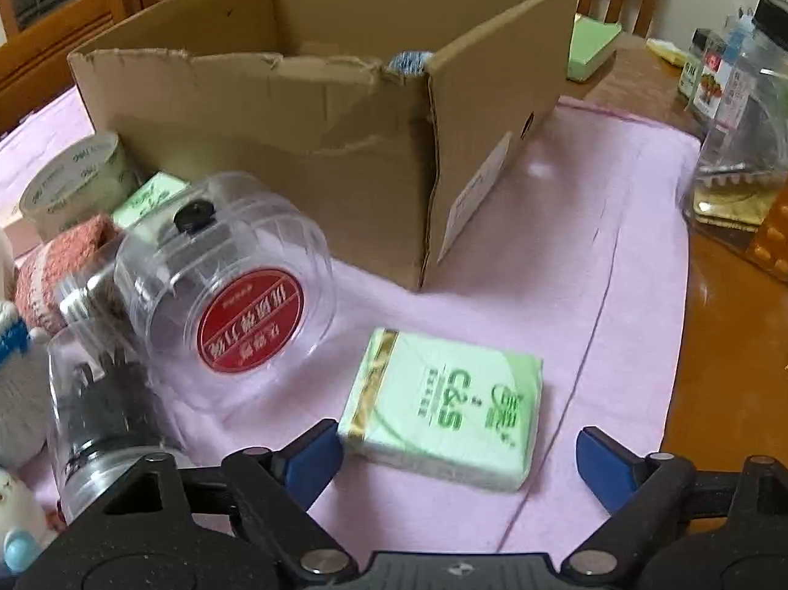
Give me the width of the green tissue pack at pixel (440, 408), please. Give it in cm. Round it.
Roughly 6 centimetres.
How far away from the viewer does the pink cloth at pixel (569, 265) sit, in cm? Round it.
Roughly 22 centimetres.
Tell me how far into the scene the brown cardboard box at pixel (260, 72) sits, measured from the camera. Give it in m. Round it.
Roughly 0.13 metres.
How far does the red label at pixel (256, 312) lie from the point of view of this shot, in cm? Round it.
Roughly 14 centimetres.
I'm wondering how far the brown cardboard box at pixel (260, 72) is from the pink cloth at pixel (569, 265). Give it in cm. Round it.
Roughly 16 centimetres.
